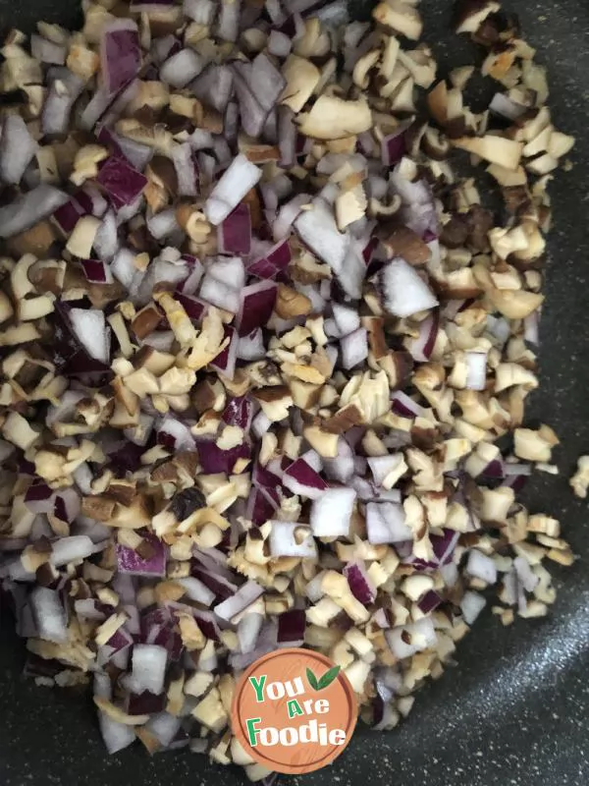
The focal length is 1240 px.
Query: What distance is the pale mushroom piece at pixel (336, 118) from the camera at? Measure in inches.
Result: 11.6
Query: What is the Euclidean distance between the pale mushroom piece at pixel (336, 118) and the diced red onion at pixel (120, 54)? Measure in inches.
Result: 2.1
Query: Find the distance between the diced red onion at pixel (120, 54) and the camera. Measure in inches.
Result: 11.2
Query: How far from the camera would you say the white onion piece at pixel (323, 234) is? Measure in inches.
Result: 11.5
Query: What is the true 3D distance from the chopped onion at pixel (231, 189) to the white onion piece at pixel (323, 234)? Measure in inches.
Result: 1.0
